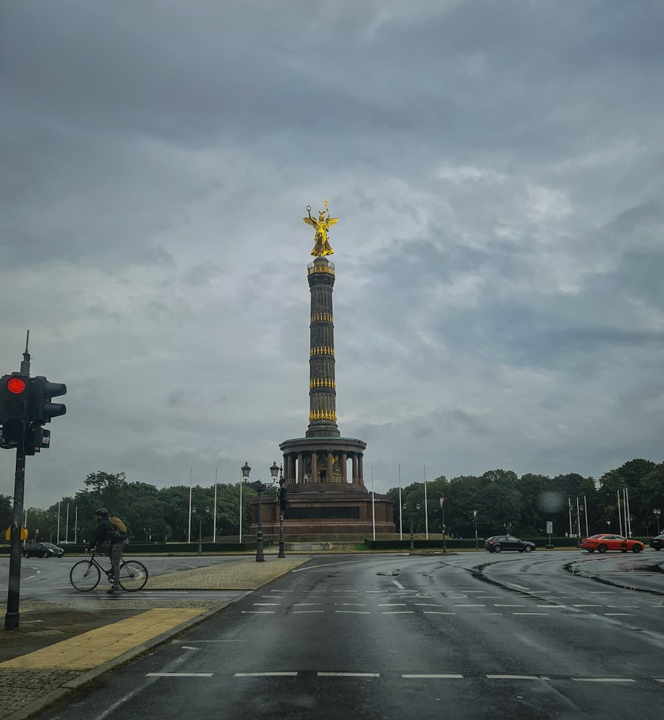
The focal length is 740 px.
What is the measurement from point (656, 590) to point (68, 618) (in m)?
16.2

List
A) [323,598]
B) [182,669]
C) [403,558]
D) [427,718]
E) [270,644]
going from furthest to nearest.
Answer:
[403,558], [323,598], [270,644], [182,669], [427,718]

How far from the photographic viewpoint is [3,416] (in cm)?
1288

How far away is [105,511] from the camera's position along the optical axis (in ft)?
65.2

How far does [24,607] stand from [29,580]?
13.6m

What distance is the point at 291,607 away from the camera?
1728 centimetres

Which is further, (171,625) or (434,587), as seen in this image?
(434,587)

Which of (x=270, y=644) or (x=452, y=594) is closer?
(x=270, y=644)

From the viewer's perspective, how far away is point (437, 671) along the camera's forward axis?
931 cm

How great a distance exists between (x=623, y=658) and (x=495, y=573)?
1993 centimetres

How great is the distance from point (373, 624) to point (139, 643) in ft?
15.0

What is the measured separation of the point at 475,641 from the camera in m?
11.7

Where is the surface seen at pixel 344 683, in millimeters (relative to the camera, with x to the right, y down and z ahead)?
(145, 3802, 8734)

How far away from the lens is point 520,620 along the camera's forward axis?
1444 centimetres

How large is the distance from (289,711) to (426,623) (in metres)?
7.12

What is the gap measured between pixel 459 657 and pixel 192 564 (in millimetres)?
32130

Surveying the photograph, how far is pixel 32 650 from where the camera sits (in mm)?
10648

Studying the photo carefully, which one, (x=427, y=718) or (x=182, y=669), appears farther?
(x=182, y=669)

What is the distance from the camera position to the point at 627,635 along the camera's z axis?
1261cm

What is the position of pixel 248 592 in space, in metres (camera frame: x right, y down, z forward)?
(-2.39, 6.62, 21.16)

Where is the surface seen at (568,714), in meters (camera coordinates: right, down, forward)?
(2.33, 3.48, 7.29)

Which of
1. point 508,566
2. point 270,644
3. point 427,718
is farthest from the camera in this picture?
point 508,566

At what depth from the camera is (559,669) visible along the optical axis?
953 cm
